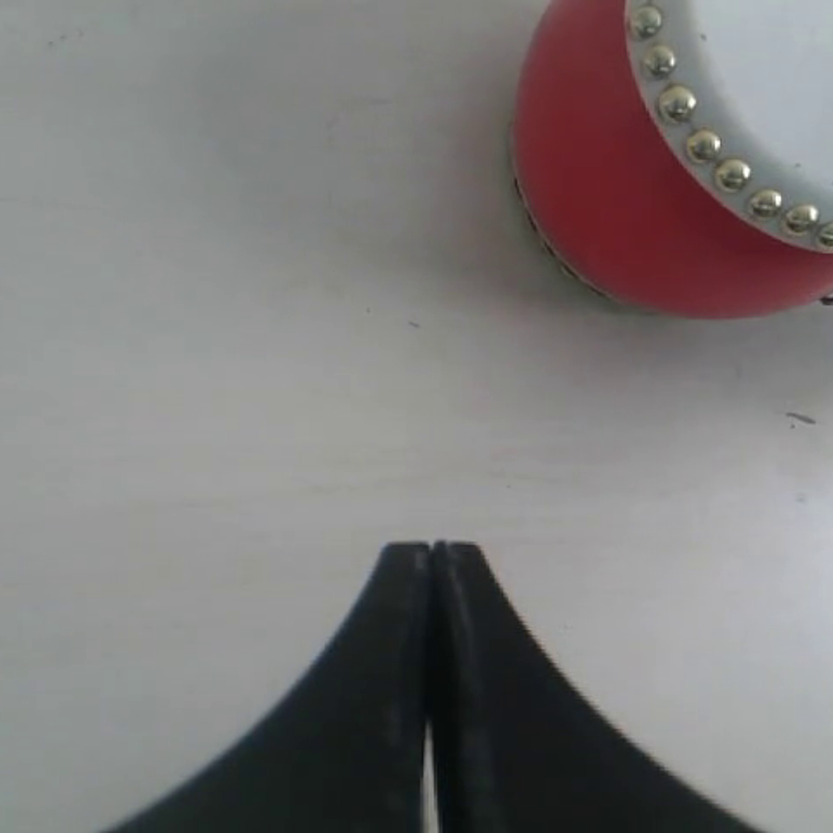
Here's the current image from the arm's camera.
From the tips of the fingers, how far forward along the approach axis is the drum at column 724, row 157?
a. 216 millimetres b. 134 millimetres c. 568 millimetres d. 351 millimetres
Answer:
b
Is the gripper to the left of the drum at column 724, row 157 in the image?
a. Yes b. No
Answer:
a
What is the vertical displacement of the drum at column 724, row 157 from the gripper axis in the tool frame?
a. down by 47 millimetres b. up by 47 millimetres
Answer:
b
